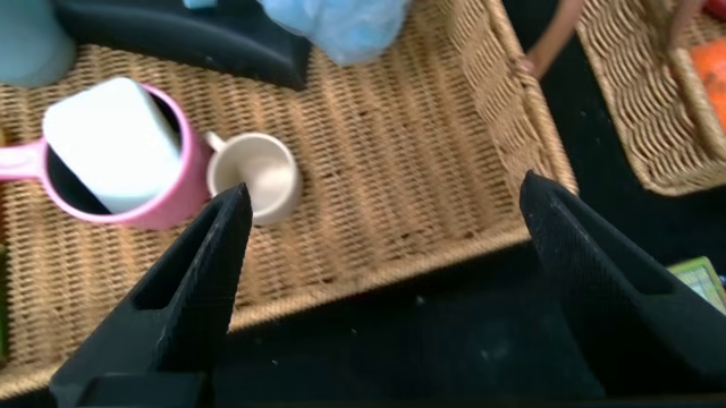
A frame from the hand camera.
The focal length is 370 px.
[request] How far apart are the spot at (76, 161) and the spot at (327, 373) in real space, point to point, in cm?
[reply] 20.5 cm
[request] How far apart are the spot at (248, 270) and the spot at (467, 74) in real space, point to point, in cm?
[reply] 22.1 cm
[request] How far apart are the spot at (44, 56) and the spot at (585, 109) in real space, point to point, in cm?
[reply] 40.9 cm
